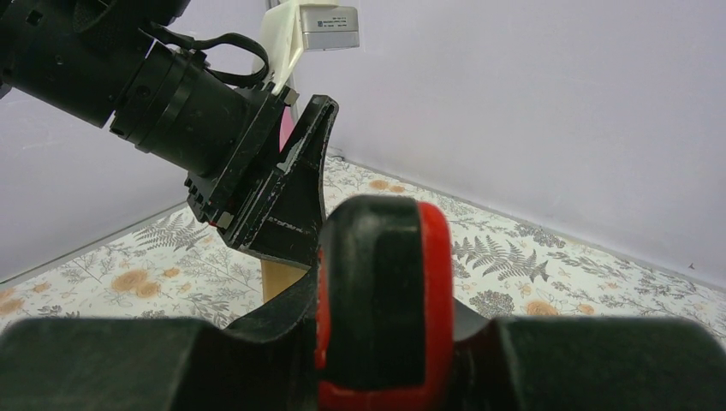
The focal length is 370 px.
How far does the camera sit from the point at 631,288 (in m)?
0.497

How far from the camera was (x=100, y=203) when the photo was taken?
66.5cm

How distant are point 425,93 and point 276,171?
53.1 centimetres

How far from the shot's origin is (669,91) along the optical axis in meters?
0.457

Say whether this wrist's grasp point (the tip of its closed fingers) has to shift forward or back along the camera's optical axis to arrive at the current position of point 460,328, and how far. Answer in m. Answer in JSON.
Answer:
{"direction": "back", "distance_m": 0.077}

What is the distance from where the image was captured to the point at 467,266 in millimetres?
538

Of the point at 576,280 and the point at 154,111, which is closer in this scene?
the point at 154,111

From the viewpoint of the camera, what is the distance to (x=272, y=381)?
5.4cm

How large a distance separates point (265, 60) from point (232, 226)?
0.330 ft

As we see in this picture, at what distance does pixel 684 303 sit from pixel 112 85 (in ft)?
2.095

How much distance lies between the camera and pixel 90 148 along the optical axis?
24.50 inches

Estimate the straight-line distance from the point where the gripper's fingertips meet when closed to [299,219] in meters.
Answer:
0.092

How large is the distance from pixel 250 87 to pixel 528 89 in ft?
1.542

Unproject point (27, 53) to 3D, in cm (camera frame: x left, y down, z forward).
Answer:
(14.5, -6.7, 15.7)

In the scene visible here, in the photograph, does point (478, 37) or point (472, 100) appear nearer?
point (478, 37)

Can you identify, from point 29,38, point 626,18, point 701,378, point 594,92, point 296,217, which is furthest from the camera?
point 594,92

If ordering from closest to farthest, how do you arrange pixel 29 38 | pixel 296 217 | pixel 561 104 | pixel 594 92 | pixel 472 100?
pixel 29 38
pixel 296 217
pixel 594 92
pixel 561 104
pixel 472 100

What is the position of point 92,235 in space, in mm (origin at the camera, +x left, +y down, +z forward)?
(492, 47, 657)

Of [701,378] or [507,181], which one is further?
[507,181]

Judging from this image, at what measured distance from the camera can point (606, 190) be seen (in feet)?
1.817

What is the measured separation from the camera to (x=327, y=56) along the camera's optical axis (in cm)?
77.9

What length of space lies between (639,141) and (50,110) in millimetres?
864

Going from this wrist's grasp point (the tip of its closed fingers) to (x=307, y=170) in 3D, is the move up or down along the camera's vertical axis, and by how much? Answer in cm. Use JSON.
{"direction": "up", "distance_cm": 4.1}

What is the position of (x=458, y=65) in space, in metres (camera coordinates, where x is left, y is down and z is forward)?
(-0.153, -0.239, 0.613)

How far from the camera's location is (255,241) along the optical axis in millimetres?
214

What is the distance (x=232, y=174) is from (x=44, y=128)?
1.861 ft

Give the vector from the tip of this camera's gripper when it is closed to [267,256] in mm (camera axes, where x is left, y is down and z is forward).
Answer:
(60, 10, 76)
